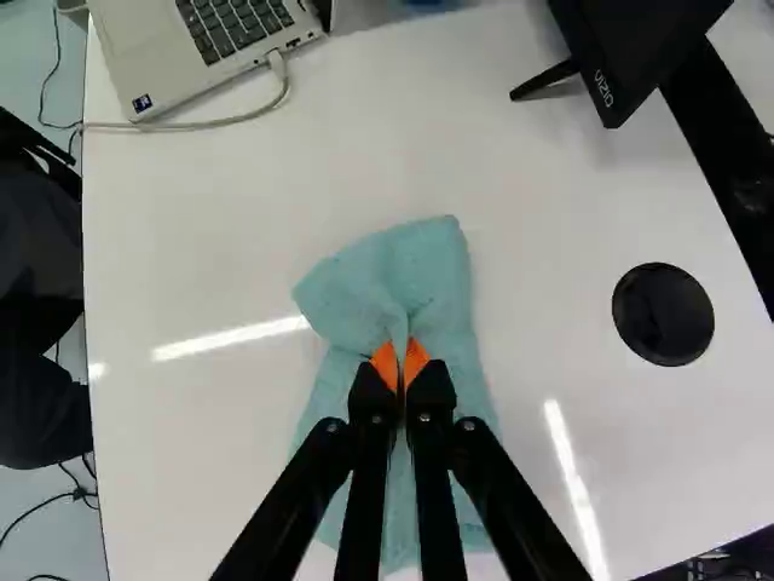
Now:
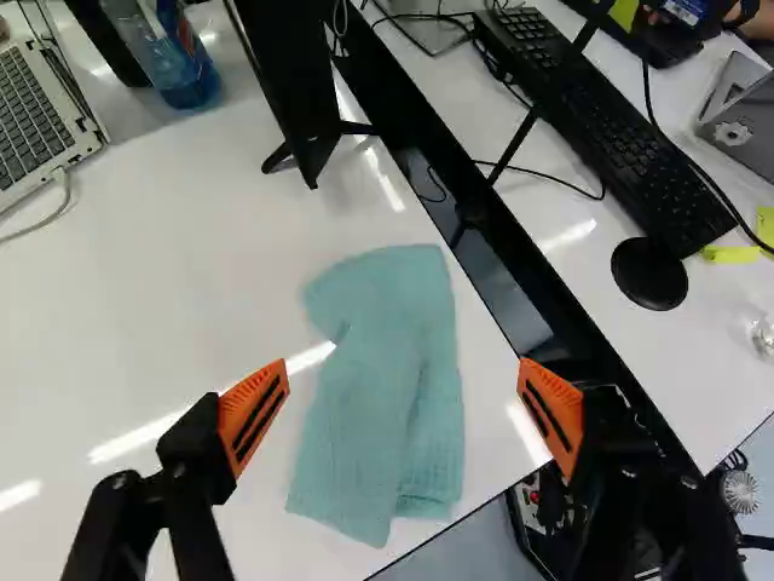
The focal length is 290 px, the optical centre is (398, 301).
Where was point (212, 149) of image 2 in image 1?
[452, 60]
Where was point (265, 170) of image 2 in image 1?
[514, 96]
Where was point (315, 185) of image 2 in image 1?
[618, 127]
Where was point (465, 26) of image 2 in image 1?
out of view
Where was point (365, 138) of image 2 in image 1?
hidden
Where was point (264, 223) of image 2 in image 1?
[512, 163]
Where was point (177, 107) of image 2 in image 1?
[413, 0]
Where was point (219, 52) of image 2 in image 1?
out of view
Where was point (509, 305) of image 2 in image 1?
out of view
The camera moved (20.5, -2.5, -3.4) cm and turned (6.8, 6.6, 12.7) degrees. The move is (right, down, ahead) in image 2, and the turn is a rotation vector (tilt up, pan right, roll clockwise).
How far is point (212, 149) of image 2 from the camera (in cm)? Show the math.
Match in image 1: (452, 60)
Lens distortion: small
With the camera's turn undone = (452, 60) rotated by (-6.8, -6.6, -12.7) degrees = (370, 112)
Disparity in x = 370 - 212 = 158 px
Pixels from centre = 370 - 398 = -28 px
Depth = (focal length · move right - pixels from centre · move ahead) / disparity = (290 · 20.5 - (-28) · (-3.4)) / 158 = (5945 - 95.2) / 158 = 5849.8 / 158 = 37.0 cm
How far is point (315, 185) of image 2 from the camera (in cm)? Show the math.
Match in image 1: (618, 127)
Lens distortion: small
With the camera's turn undone = (618, 127) rotated by (-6.8, -6.6, -12.7) degrees = (524, 146)
Disparity in x = 524 - 315 = 209 px
Pixels from centre = 524 - 398 = 126 px
Depth = (focal length · move right - pixels from centre · move ahead) / disparity = (290 · 20.5 - 126 · (-3.4)) / 209 = (5945 - (-428.4)) / 209 = 6373.4 / 209 = 30.5 cm
